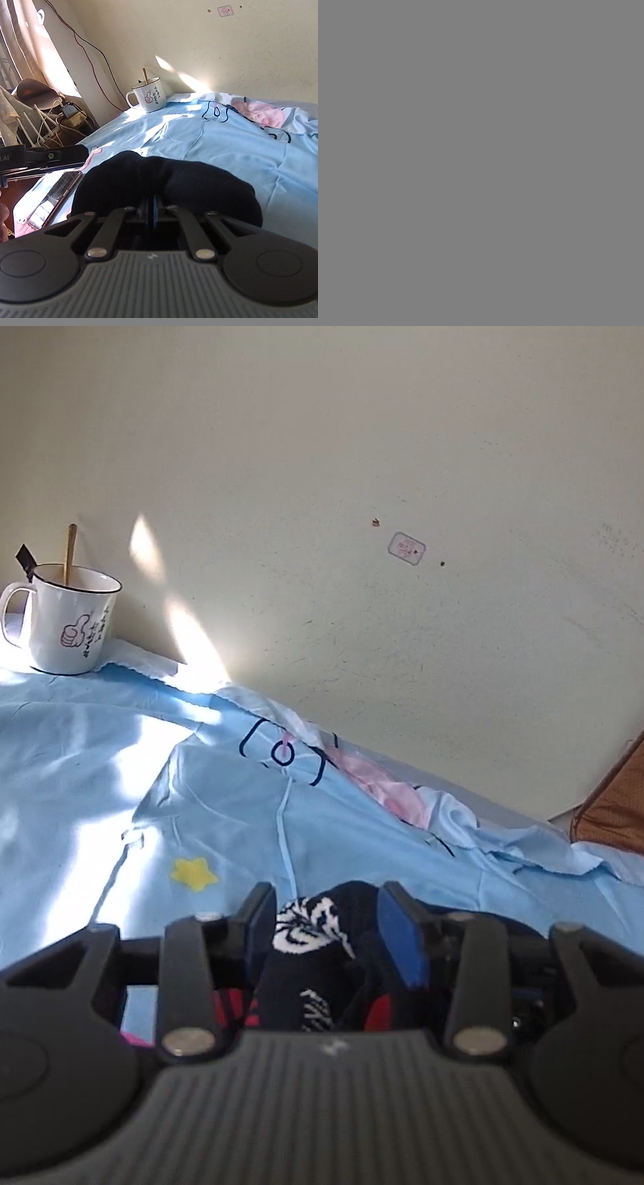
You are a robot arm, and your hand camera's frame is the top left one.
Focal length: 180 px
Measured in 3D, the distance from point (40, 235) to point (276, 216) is 7.3 inches.
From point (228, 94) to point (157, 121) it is 7.3 inches.
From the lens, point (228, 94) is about 13.8 inches away.
